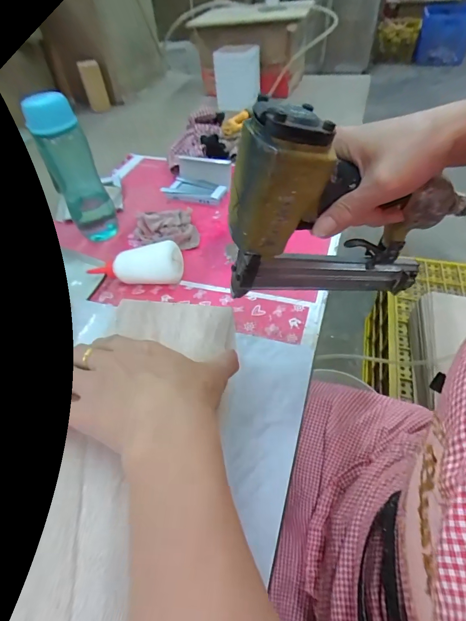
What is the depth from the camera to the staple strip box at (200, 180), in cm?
71.8
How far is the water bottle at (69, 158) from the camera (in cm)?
57.4
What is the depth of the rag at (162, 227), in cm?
62.1
